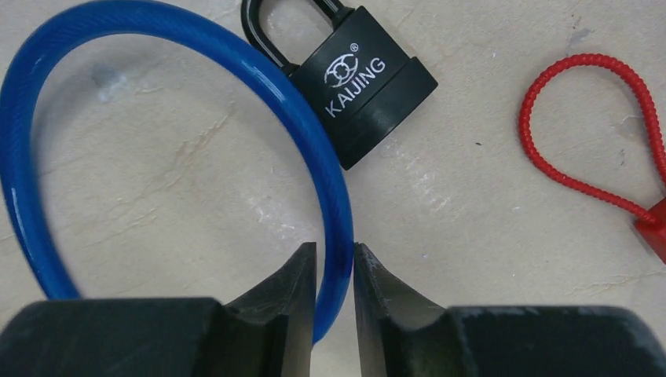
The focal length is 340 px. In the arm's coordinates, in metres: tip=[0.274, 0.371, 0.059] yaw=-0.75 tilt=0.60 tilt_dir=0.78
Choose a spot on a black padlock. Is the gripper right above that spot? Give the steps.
Black padlock: at (361, 94)
Where the gripper would land: (335, 253)
Gap right in the image ≈ 0.012 m
Gap up in the image ≈ 0.067 m
Image right, in the arm's axes = (cos(yaw), sin(yaw)) = (cos(-0.75), sin(-0.75)) = (0.732, -0.682)
Image up, in the arm's axes = (-sin(yaw), cos(yaw)) = (0.682, 0.732)
Move = gap right × image right + gap up × image up = 0.012 × (0.732, -0.682) + 0.067 × (0.682, 0.732) = (0.054, 0.041) m
New position = tip + move = (0.274, 0.371) + (0.054, 0.041) = (0.328, 0.412) m
Length of the move = √(0.054² + 0.041²) = 0.068 m
Lined up (within 0.02 m)? 0.068 ≥ 0.02, so no
